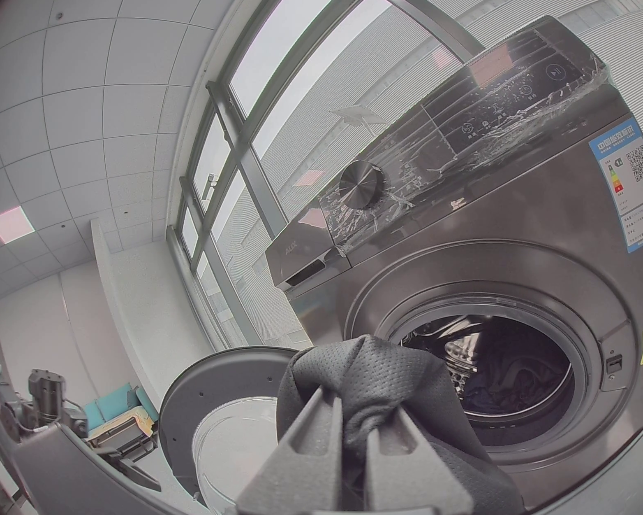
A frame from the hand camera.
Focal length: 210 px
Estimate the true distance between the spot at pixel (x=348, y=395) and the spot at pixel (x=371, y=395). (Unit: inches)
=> 0.3 inches
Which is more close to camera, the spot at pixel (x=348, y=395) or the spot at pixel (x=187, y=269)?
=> the spot at pixel (x=348, y=395)
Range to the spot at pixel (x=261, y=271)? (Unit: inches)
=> 80.5 inches
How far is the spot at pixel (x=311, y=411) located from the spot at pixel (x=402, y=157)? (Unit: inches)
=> 9.2 inches
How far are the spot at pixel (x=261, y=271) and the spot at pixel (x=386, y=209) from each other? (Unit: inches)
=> 76.2 inches
